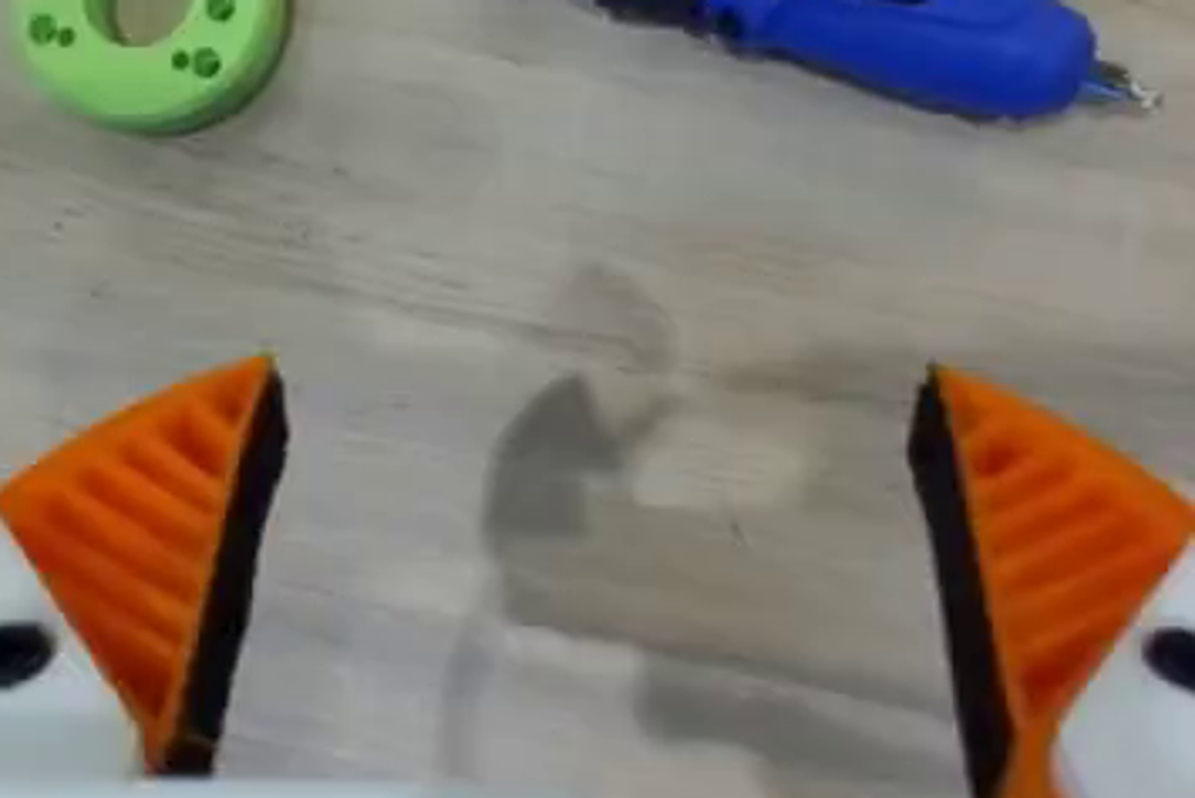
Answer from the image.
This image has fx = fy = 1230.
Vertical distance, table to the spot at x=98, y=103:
21 mm
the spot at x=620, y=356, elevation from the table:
0 mm
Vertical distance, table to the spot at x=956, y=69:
35 mm
